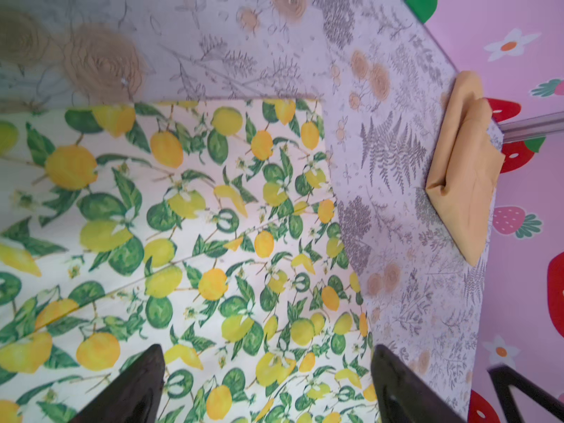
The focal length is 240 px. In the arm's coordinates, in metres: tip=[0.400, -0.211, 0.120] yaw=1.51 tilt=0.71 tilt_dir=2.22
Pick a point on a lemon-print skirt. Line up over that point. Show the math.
Lemon-print skirt: at (139, 225)
Where the gripper would land: (199, 288)
Gap right in the image ~ -0.039 m
Gap up in the image ~ 0.045 m
Image right, in the arm's axes = (cos(yaw), sin(yaw)) = (cos(1.51), sin(1.51)) = (0.061, 0.998)
Image up, in the arm's axes = (-sin(yaw), cos(yaw)) = (-0.998, 0.061)
Move = gap right * image right + gap up * image up = -0.039 * (0.061, 0.998) + 0.045 * (-0.998, 0.061) = (-0.047, -0.036) m
Goal = tip + move = (0.400, -0.211) + (-0.047, -0.036) = (0.353, -0.247) m
Distance to move = sqrt((-0.047)**2 + (-0.036)**2) = 0.059 m
Already lined up (within 0.02 m)? 0.059 >= 0.02, so no
